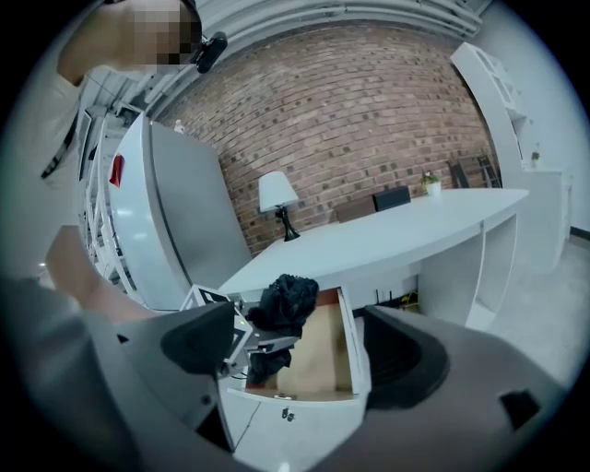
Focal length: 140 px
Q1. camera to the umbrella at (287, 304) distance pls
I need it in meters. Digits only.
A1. 0.206

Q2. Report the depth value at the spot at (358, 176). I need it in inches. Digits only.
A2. 29.7

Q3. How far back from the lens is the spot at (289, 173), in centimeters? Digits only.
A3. 81.8

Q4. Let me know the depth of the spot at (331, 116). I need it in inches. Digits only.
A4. 27.2

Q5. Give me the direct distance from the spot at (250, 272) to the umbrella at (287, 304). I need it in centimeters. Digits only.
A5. 28.0

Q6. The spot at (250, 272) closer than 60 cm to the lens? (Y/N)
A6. Y.

